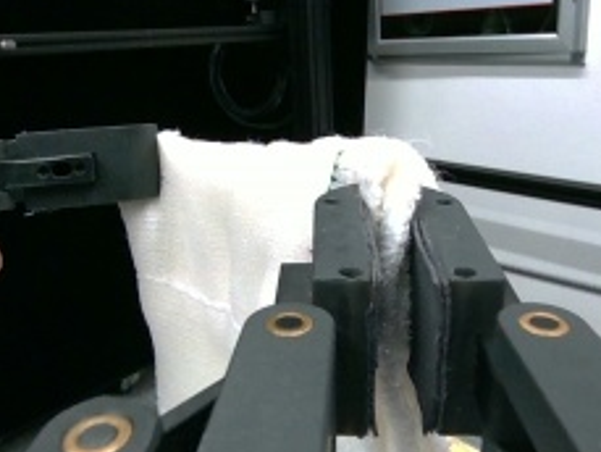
What's the distance to the surface at (520, 250) from the camera position, in feet? Roughly is fine. Say it as you would aloud. Five feet.
What's the depth of the surface at (40, 403) in this frame, in feet? Roughly is fine. Say it as you would aloud. Five feet.
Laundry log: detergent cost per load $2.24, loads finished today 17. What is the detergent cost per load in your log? $2.24 per load
Which one is closer up, the towel at (227, 237) or the surface at (507, 222)? The towel at (227, 237).
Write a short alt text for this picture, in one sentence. Black robot gripper jaws at the edge of a hanging white cloth.
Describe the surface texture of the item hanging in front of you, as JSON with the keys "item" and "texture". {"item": "white cloth", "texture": "soft and fuzzy"}
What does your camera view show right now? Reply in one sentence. A white cloth hangs between a dark clamp-like part on the left and the black gripper jaws in the foreground, with a dark background and a pale panel on the right.
Find out if the surface at (74, 11) is farther than 9 feet from the camera No.
